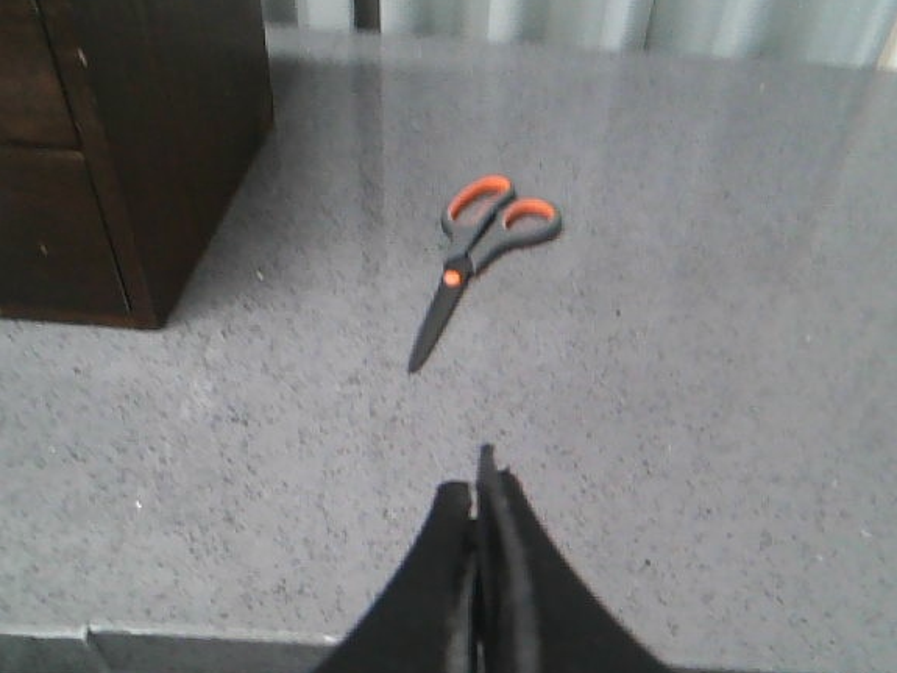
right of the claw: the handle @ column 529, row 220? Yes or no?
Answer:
Yes.
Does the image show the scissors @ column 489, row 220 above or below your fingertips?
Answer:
In the image, the scissors @ column 489, row 220 is above the fingertips.
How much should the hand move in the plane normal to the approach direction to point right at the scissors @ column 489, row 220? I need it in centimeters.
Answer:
To center the scissors @ column 489, row 220 on the tool axis, the gripper moves 0.8 centimeters right and 4.4 centimeters down.
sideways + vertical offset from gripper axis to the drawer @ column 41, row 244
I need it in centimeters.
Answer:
The sideways and vertical offset from the gripper's axis to the drawer @ column 41, row 244 is 21.7 centimeters left and 2.6 centimeters down.
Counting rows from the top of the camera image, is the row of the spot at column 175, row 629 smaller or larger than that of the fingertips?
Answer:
The row number is larger for the spot at column 175, row 629.
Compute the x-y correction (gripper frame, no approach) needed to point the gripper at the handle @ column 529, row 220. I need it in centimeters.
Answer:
In the end effector's frame, pointing the fingers straight at the handle @ column 529, row 220 calls for a shift of 3.6 centimeters right and 4.6 centimeters down.
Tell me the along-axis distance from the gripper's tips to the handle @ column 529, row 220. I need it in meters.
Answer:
0.424 meters or so.
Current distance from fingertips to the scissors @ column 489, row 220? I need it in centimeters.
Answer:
I estimate 41.4 centimeters.
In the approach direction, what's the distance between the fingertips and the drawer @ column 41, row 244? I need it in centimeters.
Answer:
Approximately 27.6 centimeters.
